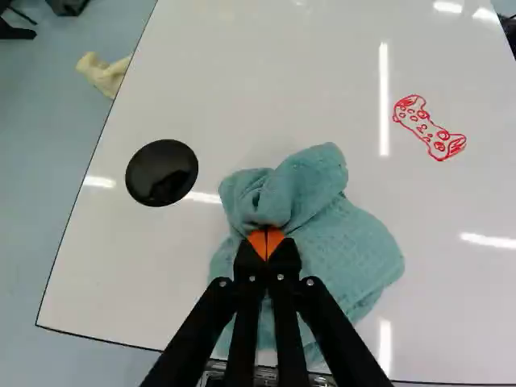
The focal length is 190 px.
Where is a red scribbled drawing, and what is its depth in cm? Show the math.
Location: (445, 144)
Endpoints: (398, 101), (456, 153)
Size in the image = √((456 − 398)² + (153 − 101)²) = 78 px
Real size ≈ 10.0 cm
Depth = focal length × real size / size in the image = 190 × 10.0 / 78 = 24.4 cm
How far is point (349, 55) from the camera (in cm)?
28.0
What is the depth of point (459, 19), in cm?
30.0
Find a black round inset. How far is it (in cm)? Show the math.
Location: (162, 171)
Endpoints: (127, 190), (195, 156)
Size in the image = √((195 − 127)² + (190 − 156)²) = 76 px
Real size ≈ 9.0 cm
Depth = focal length × real size / size in the image = 190 × 9.0 / 76 = 22.5 cm
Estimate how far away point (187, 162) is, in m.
0.239
